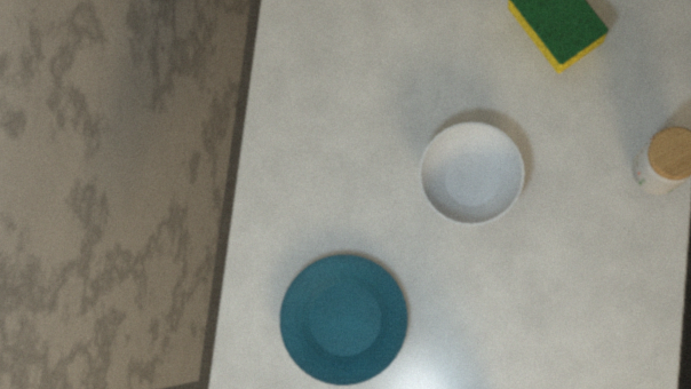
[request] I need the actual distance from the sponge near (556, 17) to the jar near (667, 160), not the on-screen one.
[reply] 8.8 inches
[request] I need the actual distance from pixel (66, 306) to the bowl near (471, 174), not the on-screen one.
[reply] 25.4 inches
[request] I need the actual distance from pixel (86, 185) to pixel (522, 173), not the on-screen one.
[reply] 26.6 inches
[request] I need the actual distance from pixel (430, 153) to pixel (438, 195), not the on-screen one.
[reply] 2.0 inches
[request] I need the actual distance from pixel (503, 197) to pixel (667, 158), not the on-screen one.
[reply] 7.7 inches
